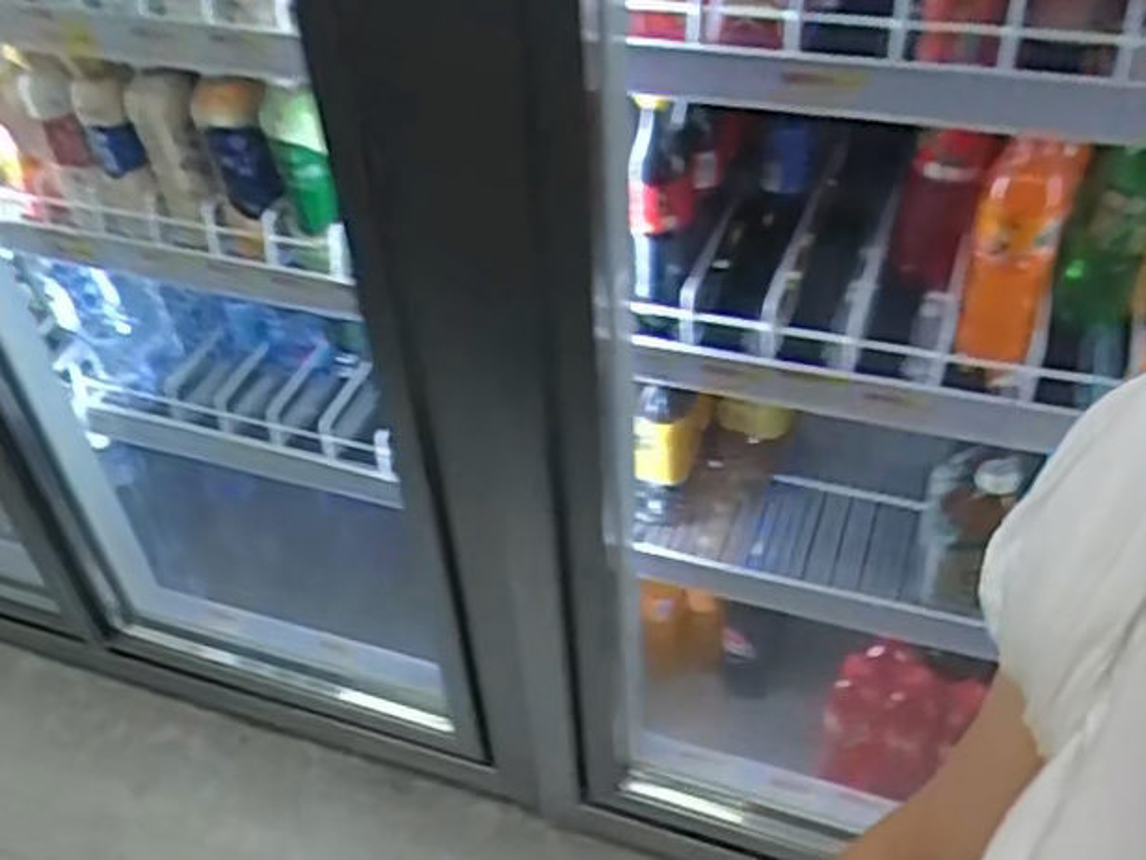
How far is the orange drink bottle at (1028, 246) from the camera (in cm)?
92.2
